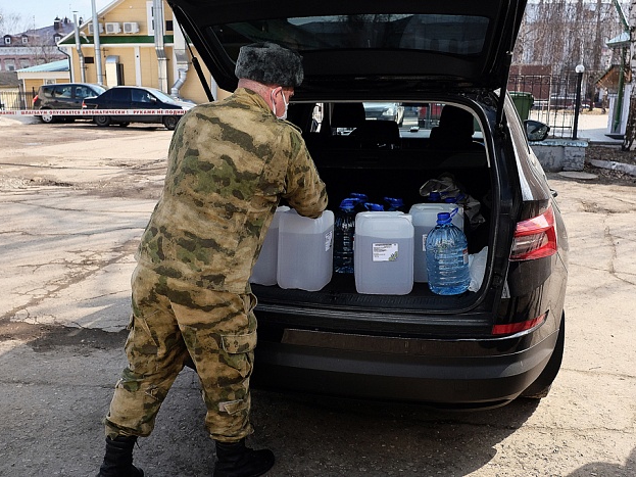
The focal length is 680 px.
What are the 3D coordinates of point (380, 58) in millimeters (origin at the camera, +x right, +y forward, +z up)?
(296, 3246, 856)

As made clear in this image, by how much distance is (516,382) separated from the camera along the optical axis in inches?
109

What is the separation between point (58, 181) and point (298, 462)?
9.55 metres

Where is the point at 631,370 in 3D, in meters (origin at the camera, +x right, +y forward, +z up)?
(1.81, 3.96, -0.76)

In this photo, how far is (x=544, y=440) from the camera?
322cm

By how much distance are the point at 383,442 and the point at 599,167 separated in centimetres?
1097

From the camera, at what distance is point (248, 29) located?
10.4 ft

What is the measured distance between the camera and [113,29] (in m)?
34.8

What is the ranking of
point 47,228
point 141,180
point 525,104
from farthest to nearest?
point 525,104, point 141,180, point 47,228

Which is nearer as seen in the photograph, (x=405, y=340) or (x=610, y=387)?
(x=405, y=340)

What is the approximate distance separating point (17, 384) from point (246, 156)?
218cm

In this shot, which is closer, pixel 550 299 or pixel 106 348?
pixel 550 299

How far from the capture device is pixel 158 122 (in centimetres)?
2281

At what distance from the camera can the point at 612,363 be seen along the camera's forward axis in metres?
4.05

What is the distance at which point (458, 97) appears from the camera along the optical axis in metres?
3.18

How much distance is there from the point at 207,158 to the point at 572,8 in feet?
163

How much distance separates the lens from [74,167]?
1317 centimetres

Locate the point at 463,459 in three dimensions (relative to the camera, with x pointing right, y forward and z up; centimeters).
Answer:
(65, 306, -99)

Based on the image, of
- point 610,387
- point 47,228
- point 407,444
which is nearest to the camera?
point 407,444

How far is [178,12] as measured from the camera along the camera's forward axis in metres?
3.08

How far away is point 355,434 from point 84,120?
24.7 meters

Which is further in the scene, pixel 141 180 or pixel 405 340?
pixel 141 180

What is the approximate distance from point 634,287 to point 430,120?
6.92 feet
